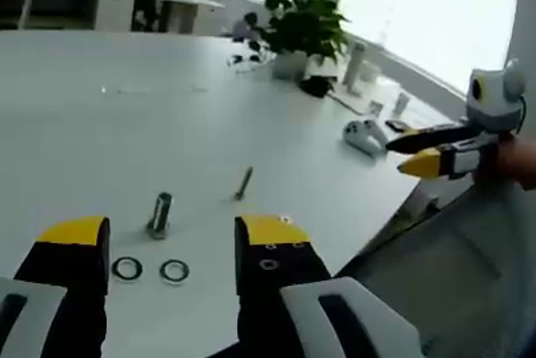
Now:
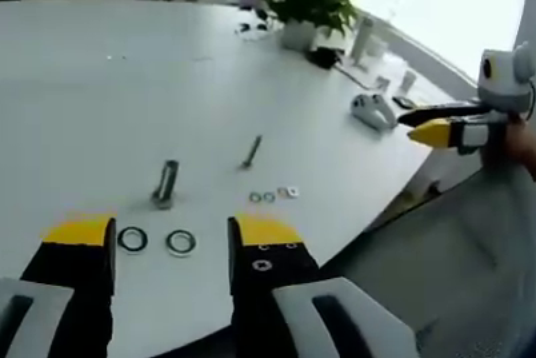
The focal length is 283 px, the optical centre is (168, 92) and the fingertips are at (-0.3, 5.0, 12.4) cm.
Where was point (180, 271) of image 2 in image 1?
[174, 298]
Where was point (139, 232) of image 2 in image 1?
[133, 262]
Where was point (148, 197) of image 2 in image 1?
[142, 227]
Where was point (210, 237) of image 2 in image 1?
[202, 265]
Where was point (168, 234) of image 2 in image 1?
[162, 264]
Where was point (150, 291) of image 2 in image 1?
[144, 317]
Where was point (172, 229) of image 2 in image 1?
[166, 258]
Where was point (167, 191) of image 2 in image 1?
[160, 222]
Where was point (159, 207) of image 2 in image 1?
[153, 238]
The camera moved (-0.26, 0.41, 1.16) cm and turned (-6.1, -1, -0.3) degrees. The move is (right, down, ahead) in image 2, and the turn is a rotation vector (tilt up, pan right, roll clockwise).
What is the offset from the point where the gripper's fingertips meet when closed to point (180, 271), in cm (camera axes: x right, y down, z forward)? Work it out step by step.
Match in image 1: (174, 298)
Lens distortion: too large to triangulate
Depth by eye ≈ 26.3 cm
Right of the camera ≈ 1.3 cm
Down from the camera ≈ 19.4 cm
Offset = (right, down, depth) − fingertips = (1.3, 19.4, 26.3) − (-0.3, 5.0, 12.4) = (1.6, 14.4, 13.9) cm
Is that point where the fingertips would close? no
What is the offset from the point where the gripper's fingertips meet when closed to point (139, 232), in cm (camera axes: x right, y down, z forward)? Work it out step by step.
Match in image 1: (133, 262)
Lens distortion: too large to triangulate
Depth by eye ≈ 29.9 cm
Right of the camera ≈ -3.4 cm
Down from the camera ≈ 16.2 cm
Offset = (right, down, depth) − fingertips = (-3.4, 16.2, 29.9) − (-0.3, 5.0, 12.4) = (-3.1, 11.2, 17.5) cm
Is that point where the fingertips would close? no
